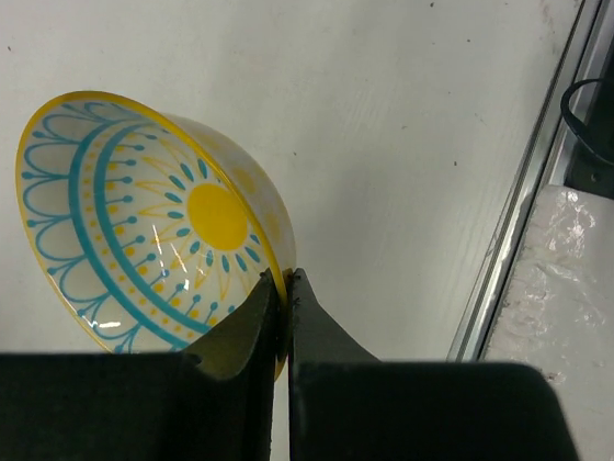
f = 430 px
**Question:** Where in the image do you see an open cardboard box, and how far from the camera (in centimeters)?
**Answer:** I'd need a view that shows the open cardboard box, and this one doesn't.

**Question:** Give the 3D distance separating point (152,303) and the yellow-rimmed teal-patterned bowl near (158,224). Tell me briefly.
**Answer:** 3.5 cm or so.

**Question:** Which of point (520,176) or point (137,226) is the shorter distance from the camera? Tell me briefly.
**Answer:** Pretty sure it's point (137,226).

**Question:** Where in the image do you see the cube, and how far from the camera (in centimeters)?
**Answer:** I can't see the cube here.

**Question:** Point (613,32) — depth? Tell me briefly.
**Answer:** I'd say 28.4 cm.

